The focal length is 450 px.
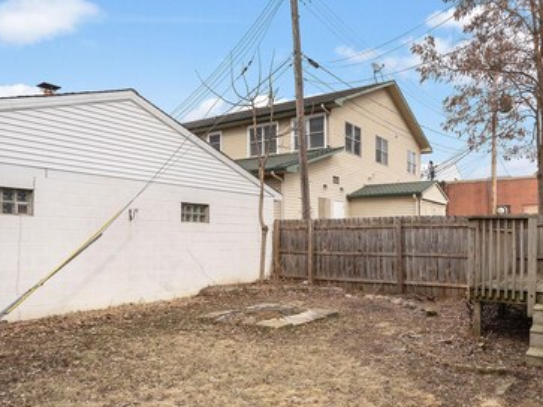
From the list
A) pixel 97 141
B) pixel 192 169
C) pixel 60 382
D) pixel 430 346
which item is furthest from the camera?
pixel 192 169

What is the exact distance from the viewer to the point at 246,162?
17545 millimetres

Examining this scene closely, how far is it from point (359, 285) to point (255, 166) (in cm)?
682

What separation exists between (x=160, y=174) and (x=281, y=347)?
19.1 feet

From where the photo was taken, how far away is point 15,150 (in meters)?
8.16

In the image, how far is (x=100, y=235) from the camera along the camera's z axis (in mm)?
9208

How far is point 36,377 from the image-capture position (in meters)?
5.00

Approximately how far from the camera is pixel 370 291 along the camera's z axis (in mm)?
11112

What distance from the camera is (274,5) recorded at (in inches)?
559

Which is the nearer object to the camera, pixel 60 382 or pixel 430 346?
pixel 60 382

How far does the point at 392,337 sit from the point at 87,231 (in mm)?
6085

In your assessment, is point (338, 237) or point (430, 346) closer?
point (430, 346)

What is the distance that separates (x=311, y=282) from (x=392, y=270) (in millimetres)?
2393

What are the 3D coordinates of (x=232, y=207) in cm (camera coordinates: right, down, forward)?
(-100, 12, 1223)

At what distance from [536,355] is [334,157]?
41.6ft

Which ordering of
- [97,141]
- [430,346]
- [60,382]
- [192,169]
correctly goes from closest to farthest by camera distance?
[60,382] → [430,346] → [97,141] → [192,169]

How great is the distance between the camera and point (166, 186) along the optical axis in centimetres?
1061

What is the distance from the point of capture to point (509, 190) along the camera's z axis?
23.5m

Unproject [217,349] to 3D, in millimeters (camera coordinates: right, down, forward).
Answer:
(-692, 1920, 5970)

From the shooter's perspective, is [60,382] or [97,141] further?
[97,141]

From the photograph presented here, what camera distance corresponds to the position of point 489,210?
22512 mm

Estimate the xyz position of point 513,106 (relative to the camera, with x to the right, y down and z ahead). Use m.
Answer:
(6.65, -2.64, 12.03)

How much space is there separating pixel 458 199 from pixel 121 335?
22.3 metres
